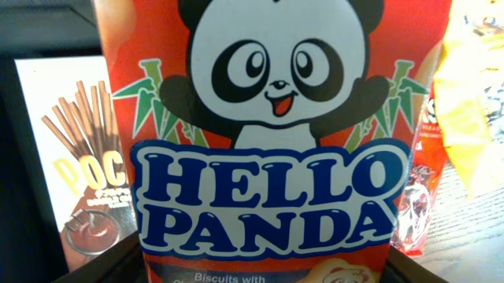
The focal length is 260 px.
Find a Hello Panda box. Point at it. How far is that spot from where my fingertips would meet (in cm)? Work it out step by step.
Where the fingertips would meet: pixel (251, 232), depth: about 9.5 cm
Hello Panda box: pixel (270, 89), depth: about 5.5 cm
Ahead = object depth - fingertip depth = 5.5 - 9.5 = -4.0 cm
Right of the fingertips: about 0.5 cm
Down from the fingertips: about -4.5 cm
Distance = sqrt(ahead^2 + right^2 + down^2) = sqrt((-4.0)^2 + 0.5^2 + (-4.5)^2) = 6.0 cm
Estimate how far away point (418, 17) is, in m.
0.053
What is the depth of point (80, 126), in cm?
14.6
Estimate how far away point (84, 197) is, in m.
0.154
